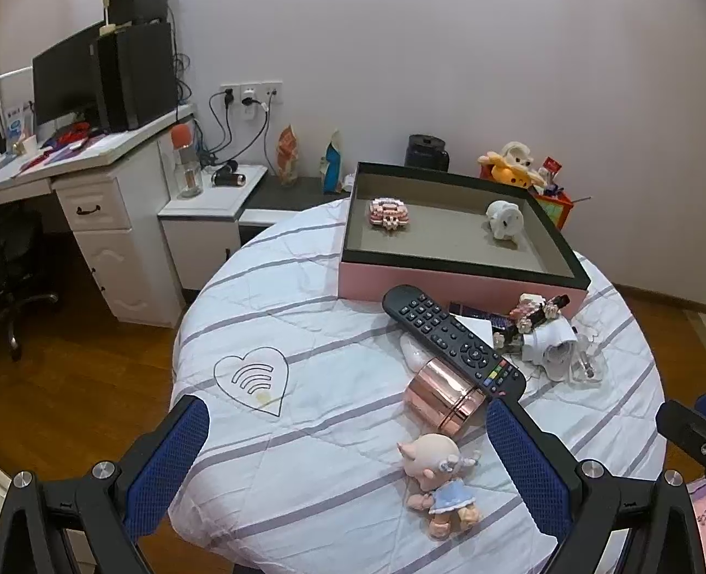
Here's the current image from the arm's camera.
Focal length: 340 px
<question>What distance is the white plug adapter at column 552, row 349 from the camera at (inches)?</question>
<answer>10.7 inches</answer>
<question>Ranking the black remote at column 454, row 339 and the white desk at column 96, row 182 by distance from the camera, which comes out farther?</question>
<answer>The white desk</answer>
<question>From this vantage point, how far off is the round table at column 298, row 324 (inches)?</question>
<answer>12.3 inches</answer>
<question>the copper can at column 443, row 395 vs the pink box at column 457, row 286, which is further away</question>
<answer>The pink box</answer>
